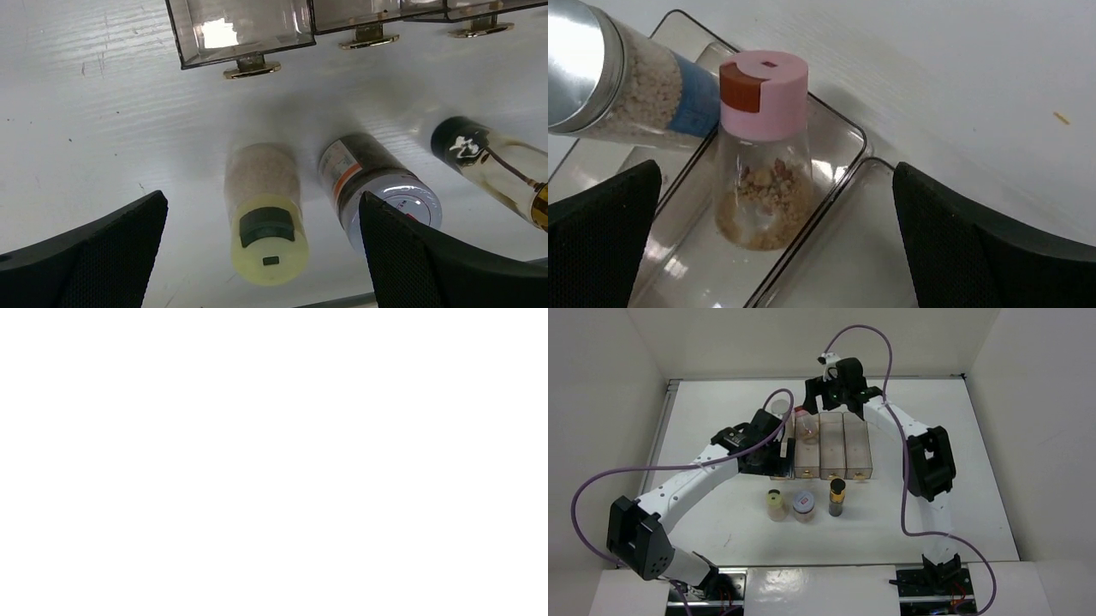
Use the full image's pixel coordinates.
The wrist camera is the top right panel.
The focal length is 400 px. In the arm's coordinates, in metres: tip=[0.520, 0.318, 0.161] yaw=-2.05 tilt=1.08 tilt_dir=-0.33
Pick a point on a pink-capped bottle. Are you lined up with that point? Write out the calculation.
Pink-capped bottle: at (761, 141)
Going straight down, the gripper lands at: (834, 180)
Gap right in the image ≈ -0.023 m
Gap up in the image ≈ 0.016 m
Image right, in the arm's axes = (cos(yaw), sin(yaw)) = (cos(-2.05), sin(-2.05)) = (-0.461, -0.887)
Image up, in the arm's axes = (-sin(yaw), cos(yaw)) = (0.887, -0.461)
Move = gap right × image right + gap up × image up = -0.023 × (-0.461, -0.887) + 0.016 × (0.887, -0.461) = (0.025, 0.013) m
New position = tip + move = (0.520, 0.318) + (0.025, 0.013) = (0.545, 0.331) m
Distance to move = √(0.025² + 0.013²) = 0.028 m
Lined up (within 0.02 m)? 0.028 ≥ 0.02, so no
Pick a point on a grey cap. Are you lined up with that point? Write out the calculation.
Grey cap: at (589, 80)
Going straight down, the gripper lands at: (834, 180)
Gap right in the image ≈ -0.073 m
Gap up in the image ≈ 0.034 m
Image right, in the arm's axes = (cos(yaw), sin(yaw)) = (cos(-2.05), sin(-2.05)) = (-0.461, -0.887)
Image up, in the arm's axes = (-sin(yaw), cos(yaw)) = (0.887, -0.461)
Move = gap right × image right + gap up × image up = -0.073 × (-0.461, -0.887) + 0.034 × (0.887, -0.461) = (0.064, 0.049) m
New position = tip + move = (0.520, 0.318) + (0.064, 0.049) = (0.584, 0.367) m
Distance to move = √(0.064² + 0.049²) = 0.081 m
Lined up (within 0.02 m)? 0.081 ≥ 0.02, so no
